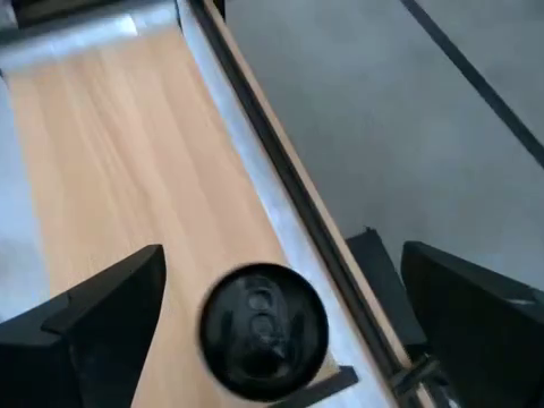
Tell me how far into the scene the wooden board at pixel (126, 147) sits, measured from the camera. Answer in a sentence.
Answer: The wooden board at pixel (126, 147) is at a depth of 0.359 m.
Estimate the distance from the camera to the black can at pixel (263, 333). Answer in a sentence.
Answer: The camera is separated from the black can at pixel (263, 333) by 0.146 m.
